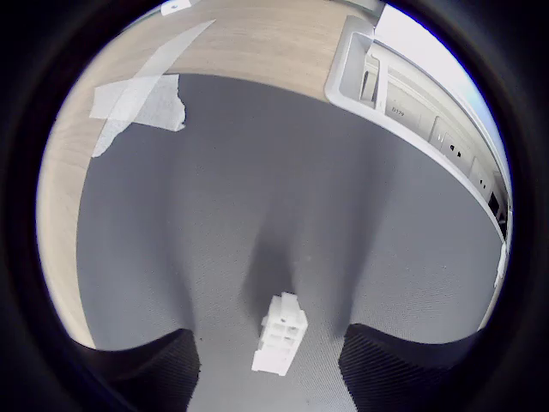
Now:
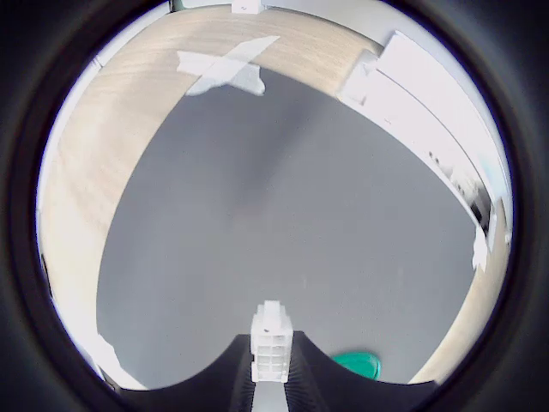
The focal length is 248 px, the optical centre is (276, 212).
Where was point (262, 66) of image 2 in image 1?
[182, 73]
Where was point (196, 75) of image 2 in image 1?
[102, 119]
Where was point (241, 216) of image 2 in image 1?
[201, 347]
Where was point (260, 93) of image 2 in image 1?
[178, 126]
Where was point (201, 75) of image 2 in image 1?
[107, 119]
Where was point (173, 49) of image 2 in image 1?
[93, 87]
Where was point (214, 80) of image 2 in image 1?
[119, 122]
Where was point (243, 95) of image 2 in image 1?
[154, 139]
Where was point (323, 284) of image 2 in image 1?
[330, 390]
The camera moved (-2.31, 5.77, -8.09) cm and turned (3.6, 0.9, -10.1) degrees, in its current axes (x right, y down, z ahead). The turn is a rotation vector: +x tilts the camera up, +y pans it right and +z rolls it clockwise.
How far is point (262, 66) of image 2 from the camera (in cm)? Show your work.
Match in image 1: (182, 73)
Lens distortion: too large to triangulate
Depth ≈ 17.6 cm
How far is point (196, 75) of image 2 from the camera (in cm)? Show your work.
Match in image 1: (102, 119)
Lens distortion: too large to triangulate
Depth ≈ 17.3 cm
